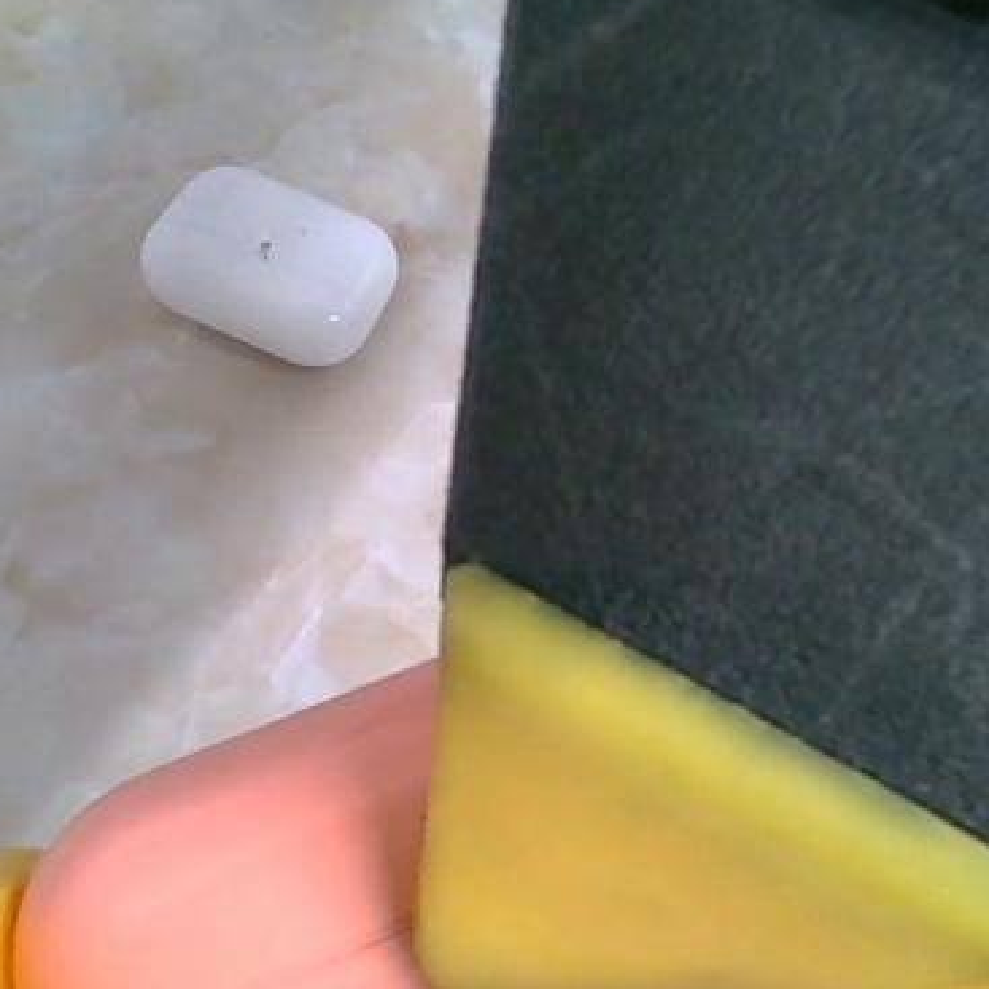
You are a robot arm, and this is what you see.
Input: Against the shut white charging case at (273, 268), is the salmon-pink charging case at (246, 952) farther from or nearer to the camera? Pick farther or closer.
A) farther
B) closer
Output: B)
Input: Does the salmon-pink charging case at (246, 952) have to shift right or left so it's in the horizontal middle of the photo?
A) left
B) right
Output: B)
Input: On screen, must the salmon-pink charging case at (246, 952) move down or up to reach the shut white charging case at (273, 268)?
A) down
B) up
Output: B)
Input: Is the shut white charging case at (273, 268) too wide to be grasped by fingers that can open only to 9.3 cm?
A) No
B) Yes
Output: A)
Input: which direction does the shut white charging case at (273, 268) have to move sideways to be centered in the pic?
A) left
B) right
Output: B)
